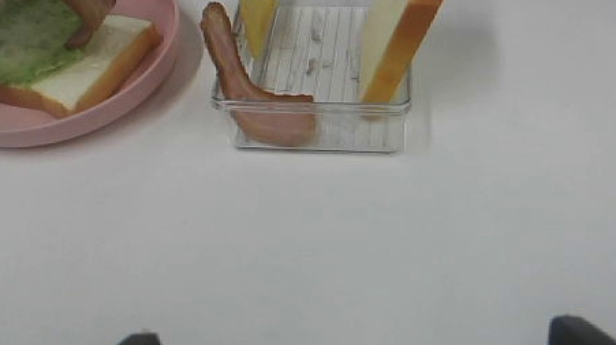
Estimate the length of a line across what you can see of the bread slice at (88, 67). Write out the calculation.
Real span ≈ 11.6 cm
Opposite edges: (21, 106), (156, 29)
Span in pixels = sqrt((156 - 21)^2 + (106 - 29)^2) = 155 px
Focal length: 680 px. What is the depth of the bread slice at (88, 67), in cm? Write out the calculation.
Depth = focal length * real span / span in pixels = 680 * 11.6 / 155 = 50.9 cm
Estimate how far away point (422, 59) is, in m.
0.540
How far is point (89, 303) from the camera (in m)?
0.407
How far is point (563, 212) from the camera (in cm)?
43.7
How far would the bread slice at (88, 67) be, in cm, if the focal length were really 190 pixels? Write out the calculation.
Depth = focal length * real span / span in pixels = 190 * 11.6 / 155 = 14.2 cm
